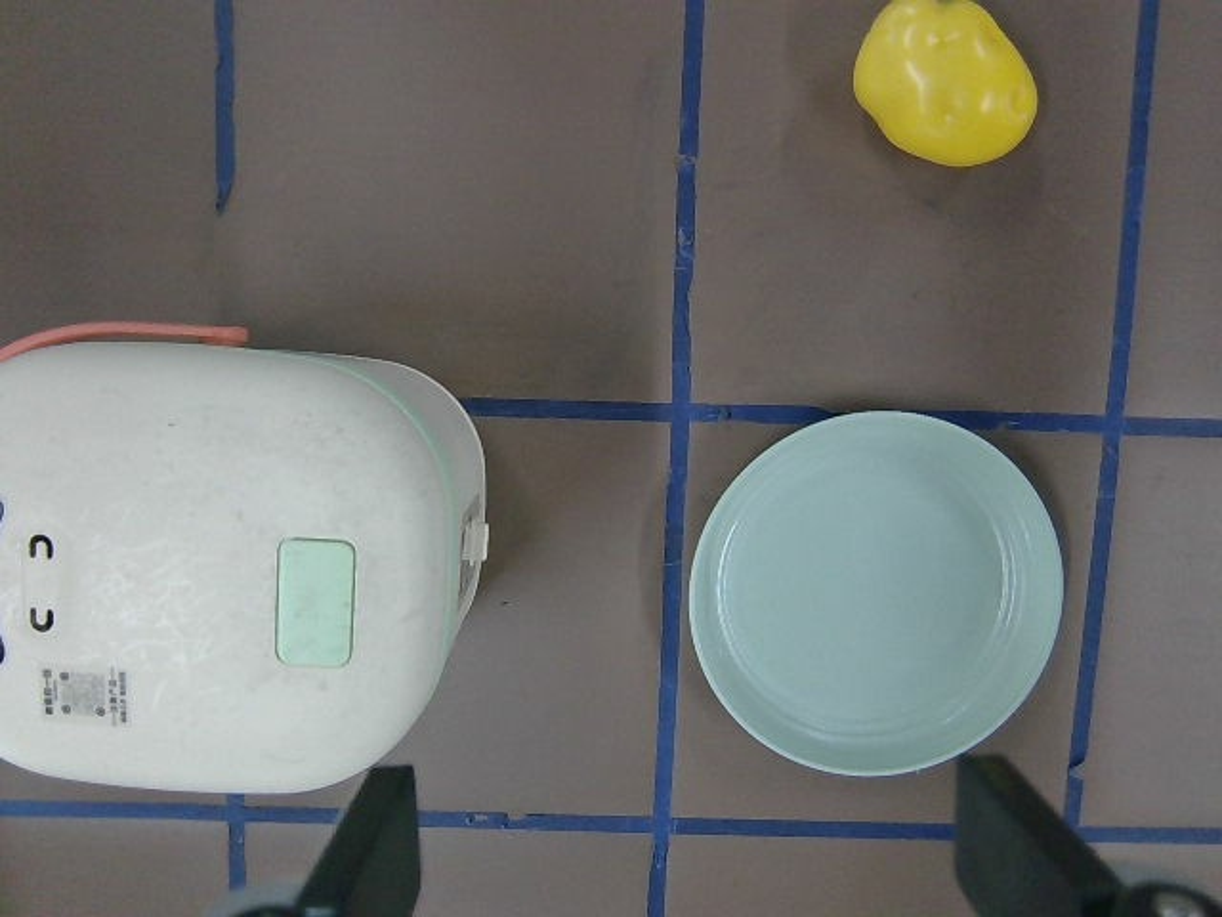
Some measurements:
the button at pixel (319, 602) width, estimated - 0.026 m
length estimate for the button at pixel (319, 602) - 0.045 m
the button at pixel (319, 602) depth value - 0.303 m
